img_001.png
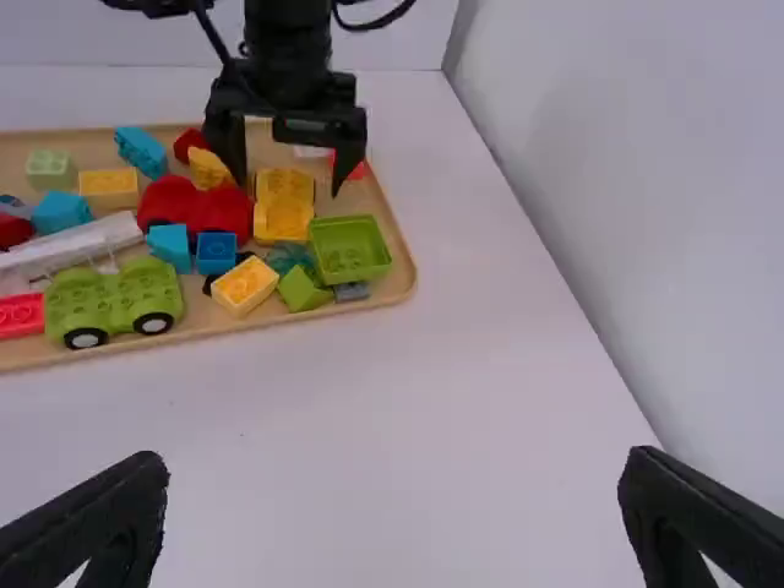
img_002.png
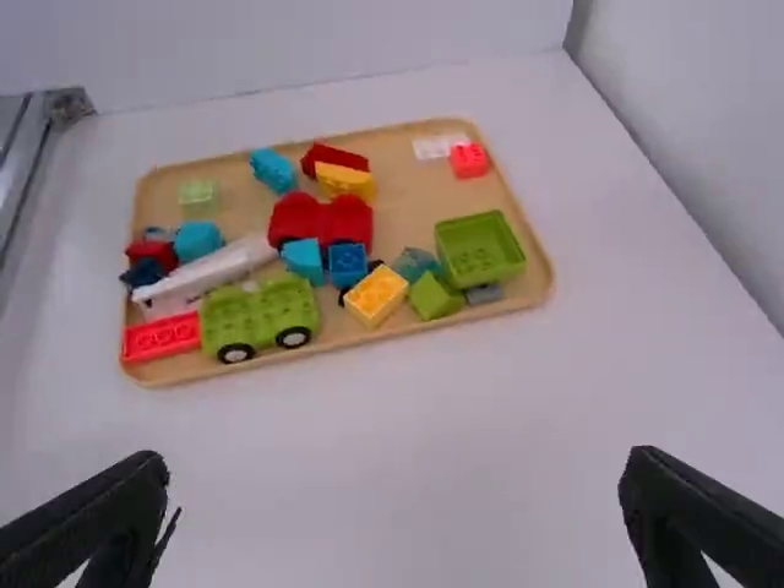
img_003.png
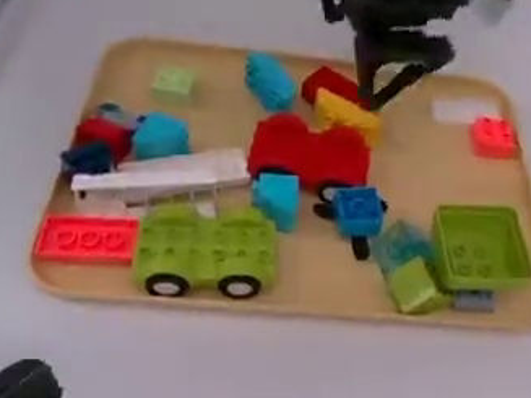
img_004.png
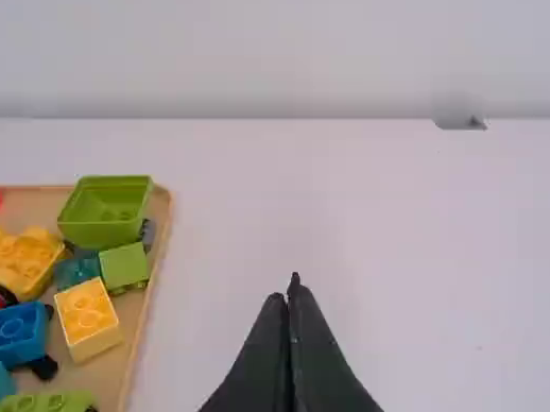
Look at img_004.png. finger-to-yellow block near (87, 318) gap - 0.24 m
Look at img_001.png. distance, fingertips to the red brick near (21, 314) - 0.39 m
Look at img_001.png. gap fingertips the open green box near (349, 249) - 0.36 m
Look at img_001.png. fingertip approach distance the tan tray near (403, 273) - 0.37 m
